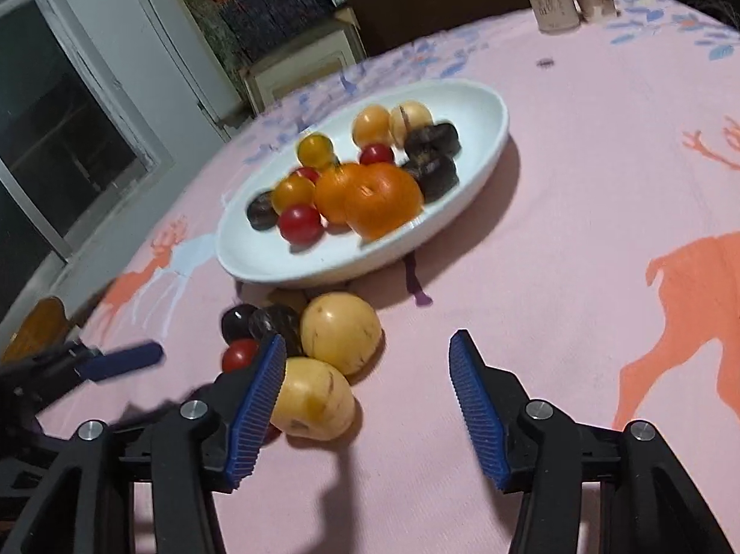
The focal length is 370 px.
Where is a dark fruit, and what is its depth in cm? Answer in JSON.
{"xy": [261, 213], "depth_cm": 31.2}
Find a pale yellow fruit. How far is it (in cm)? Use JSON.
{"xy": [314, 403], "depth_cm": 14.0}
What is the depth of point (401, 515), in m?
0.116
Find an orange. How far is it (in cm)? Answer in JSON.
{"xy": [384, 200], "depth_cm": 20.5}
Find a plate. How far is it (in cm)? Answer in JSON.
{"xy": [254, 256], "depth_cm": 28.6}
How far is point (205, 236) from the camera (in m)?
0.406
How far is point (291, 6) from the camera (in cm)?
139.4
